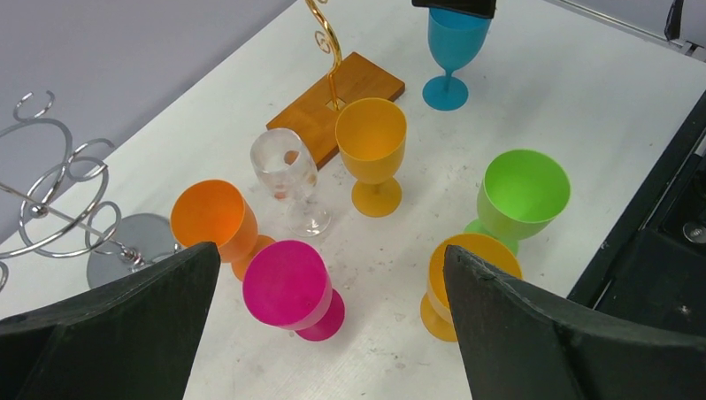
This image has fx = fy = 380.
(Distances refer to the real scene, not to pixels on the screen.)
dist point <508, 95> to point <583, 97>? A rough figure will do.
~116 millimetres
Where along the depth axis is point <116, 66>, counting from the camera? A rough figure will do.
~596 millimetres
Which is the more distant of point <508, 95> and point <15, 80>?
point <508, 95>
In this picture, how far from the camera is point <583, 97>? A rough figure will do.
~621 millimetres
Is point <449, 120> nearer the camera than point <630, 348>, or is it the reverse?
point <630, 348>
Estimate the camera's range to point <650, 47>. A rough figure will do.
~654 millimetres
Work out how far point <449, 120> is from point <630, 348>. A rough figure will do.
~603 millimetres
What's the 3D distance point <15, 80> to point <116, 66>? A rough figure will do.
~134 millimetres
